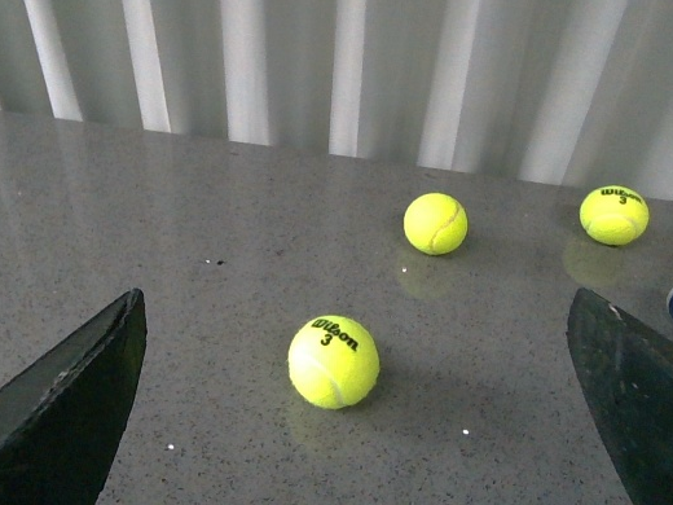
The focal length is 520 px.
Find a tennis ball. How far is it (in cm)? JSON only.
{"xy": [334, 361], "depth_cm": 35.8}
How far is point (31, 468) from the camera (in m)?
0.065
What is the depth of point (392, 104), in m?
0.706
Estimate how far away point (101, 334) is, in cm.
8.2
